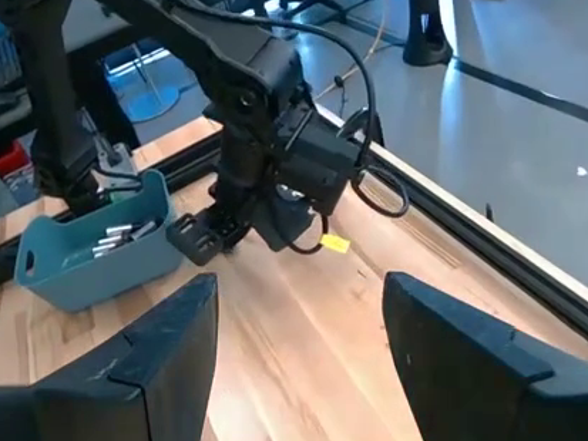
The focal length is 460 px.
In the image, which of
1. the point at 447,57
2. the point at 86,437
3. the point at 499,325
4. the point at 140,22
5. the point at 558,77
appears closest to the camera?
the point at 86,437

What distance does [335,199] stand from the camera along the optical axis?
0.435 metres

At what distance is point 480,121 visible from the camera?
6.623ft

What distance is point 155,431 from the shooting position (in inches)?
2.43

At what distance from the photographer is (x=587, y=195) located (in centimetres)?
160.3

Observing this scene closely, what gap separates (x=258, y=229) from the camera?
0.481m

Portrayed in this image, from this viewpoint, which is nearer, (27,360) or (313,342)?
(313,342)

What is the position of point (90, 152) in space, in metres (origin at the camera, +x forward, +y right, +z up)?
(0.618, -0.283, 0.094)

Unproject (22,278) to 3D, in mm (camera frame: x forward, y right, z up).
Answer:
(533, -329, -70)

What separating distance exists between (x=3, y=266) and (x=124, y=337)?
0.694m

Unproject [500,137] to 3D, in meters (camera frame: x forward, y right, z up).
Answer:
(1.913, 0.832, 0.339)

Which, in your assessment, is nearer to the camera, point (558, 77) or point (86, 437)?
point (86, 437)

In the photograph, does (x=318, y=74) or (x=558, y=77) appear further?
(x=318, y=74)

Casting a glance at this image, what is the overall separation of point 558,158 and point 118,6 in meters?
1.783

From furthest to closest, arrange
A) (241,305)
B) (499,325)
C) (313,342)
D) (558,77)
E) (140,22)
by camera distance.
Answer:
(558,77) → (241,305) → (313,342) → (140,22) → (499,325)

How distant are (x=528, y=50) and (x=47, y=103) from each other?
7.926 ft

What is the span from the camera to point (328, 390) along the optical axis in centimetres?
42.9

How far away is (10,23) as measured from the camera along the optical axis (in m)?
0.408

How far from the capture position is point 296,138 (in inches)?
15.93

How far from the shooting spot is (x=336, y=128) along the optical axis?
719mm

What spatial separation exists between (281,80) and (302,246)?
9.56 inches

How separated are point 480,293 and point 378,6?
3.092 meters

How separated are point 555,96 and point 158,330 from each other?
7.595ft
